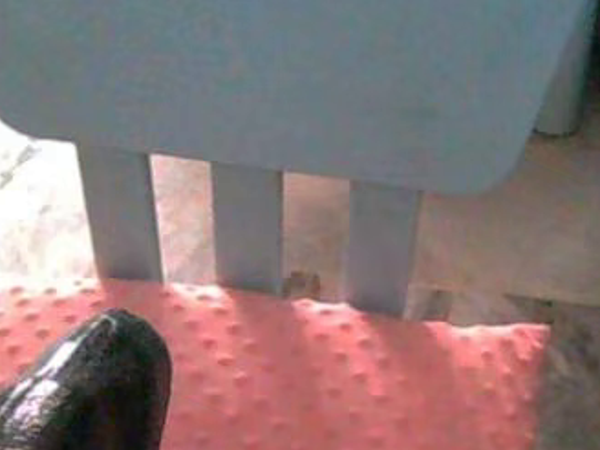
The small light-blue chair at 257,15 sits 17 in from the camera.
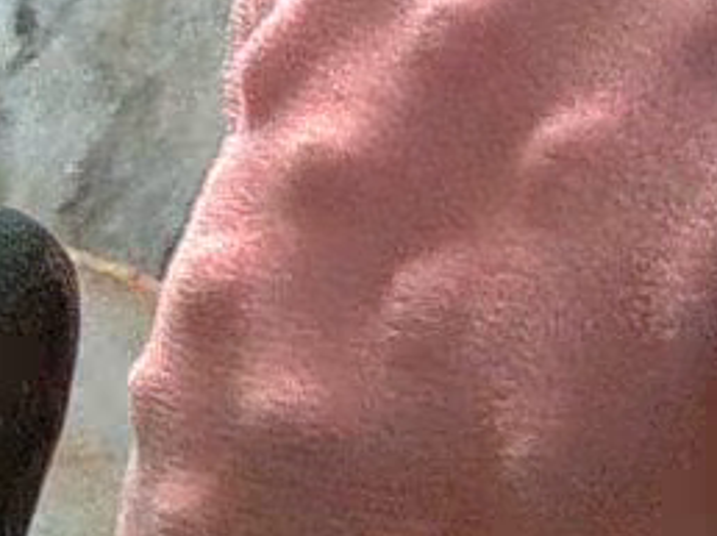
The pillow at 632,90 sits 4 in from the camera.
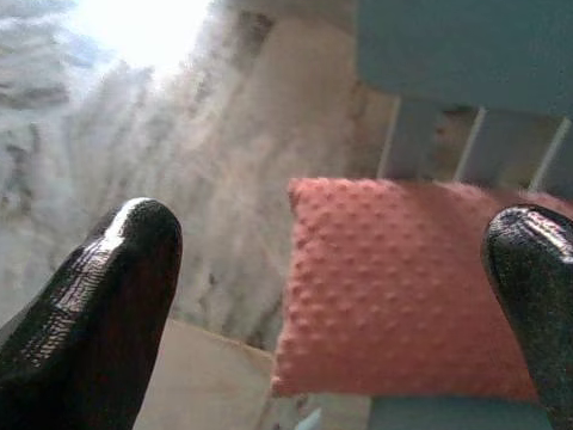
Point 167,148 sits 42 in from the camera.
